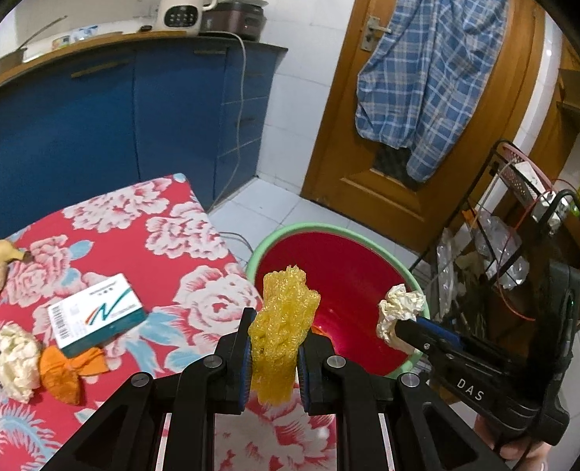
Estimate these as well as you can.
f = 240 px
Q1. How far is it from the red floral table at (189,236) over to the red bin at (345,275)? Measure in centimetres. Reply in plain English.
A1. In the real scene, the red floral table at (189,236) and the red bin at (345,275) are separated by 26.4 cm, point to point.

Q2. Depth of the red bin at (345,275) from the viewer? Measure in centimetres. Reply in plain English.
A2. Measured from the camera, the red bin at (345,275) is 40.4 cm away.

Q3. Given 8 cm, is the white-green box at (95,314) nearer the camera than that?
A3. No.

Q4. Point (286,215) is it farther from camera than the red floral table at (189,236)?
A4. Yes.

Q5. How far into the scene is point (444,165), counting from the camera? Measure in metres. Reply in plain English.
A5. The distance from the camera to point (444,165) is 0.898 m.

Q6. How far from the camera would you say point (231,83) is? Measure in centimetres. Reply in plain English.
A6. Point (231,83) is at a depth of 76.8 cm.

